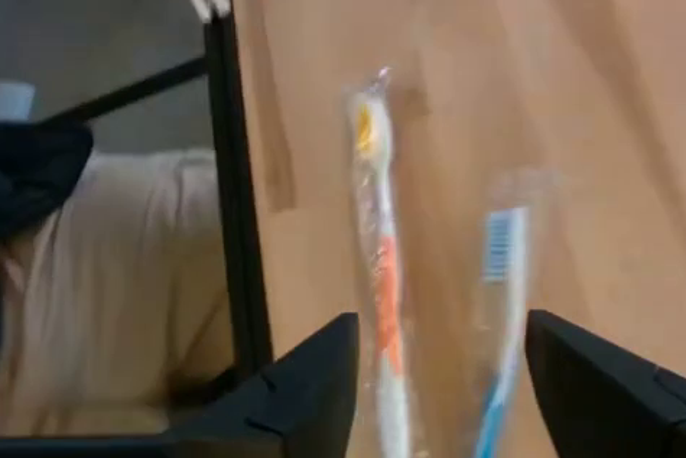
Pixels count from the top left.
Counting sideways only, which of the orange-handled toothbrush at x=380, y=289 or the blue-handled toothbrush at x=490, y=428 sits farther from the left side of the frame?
the blue-handled toothbrush
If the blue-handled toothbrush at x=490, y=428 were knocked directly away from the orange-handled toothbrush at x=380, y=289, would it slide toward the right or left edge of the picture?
right
